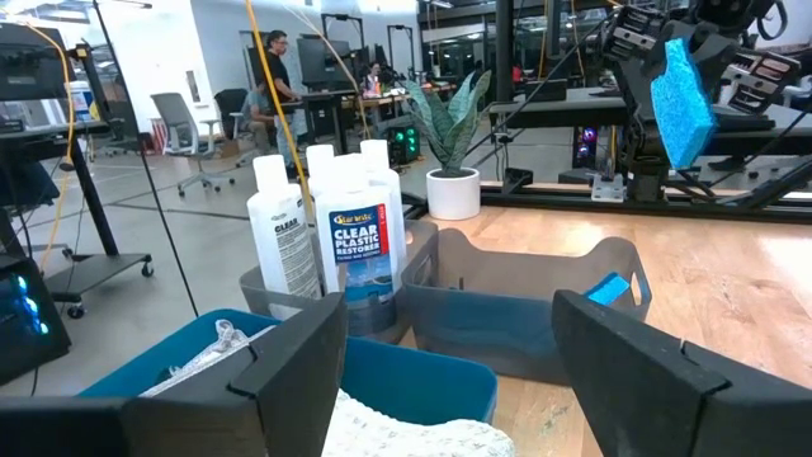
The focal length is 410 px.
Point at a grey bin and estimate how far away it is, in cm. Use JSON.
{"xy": [477, 298], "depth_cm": 31.1}
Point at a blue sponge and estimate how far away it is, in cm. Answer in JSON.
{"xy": [683, 108], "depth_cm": 34.9}
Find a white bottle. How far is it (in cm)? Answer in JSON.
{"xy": [277, 216], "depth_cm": 35.9}
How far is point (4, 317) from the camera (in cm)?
175.0
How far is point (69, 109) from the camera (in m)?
2.150
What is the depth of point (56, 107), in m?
2.154
